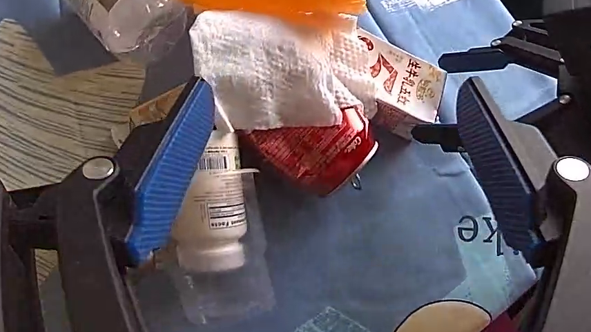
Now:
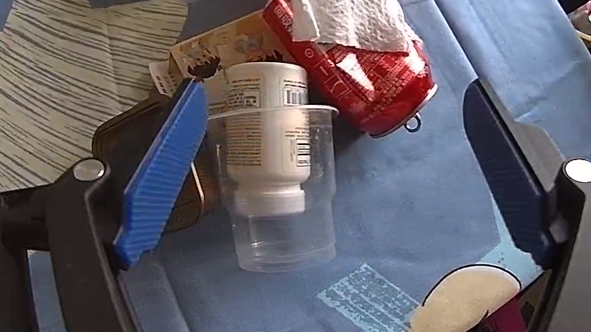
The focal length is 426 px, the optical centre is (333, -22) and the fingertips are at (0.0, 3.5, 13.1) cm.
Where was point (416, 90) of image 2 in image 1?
[353, 153]
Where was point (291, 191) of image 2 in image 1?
[238, 248]
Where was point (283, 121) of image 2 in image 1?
[223, 183]
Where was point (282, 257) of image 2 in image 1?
[225, 310]
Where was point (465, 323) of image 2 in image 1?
out of view
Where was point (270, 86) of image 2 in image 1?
[210, 152]
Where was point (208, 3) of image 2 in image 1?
[163, 65]
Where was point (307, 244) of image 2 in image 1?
[247, 299]
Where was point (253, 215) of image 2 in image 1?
[203, 271]
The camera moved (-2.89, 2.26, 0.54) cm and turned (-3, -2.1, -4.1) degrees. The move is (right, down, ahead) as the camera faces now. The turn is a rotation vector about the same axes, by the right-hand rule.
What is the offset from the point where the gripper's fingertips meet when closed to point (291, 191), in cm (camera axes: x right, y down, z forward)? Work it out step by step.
In image 1: (238, 248)
Lens distortion: too large to triangulate
Depth by eye ≈ 20.3 cm
Right of the camera ≈ -2.3 cm
Down from the camera ≈ 11.2 cm
Offset = (right, down, depth) - fingertips = (-2.3, 11.2, 20.3) - (0.0, 3.5, 13.1) = (-2.3, 7.7, 7.2) cm
Between the fingers? no
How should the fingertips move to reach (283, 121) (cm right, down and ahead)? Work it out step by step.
In image 1: (223, 183)
Lens distortion: too large to triangulate
Depth by eye ≈ 21.1 cm
Right of the camera ≈ -2.6 cm
Down from the camera ≈ 7.4 cm
Offset = (right, down, depth) - fingertips = (-2.6, 7.4, 21.1) - (0.0, 3.5, 13.1) = (-2.6, 3.9, 8.0) cm
Between the fingers? no
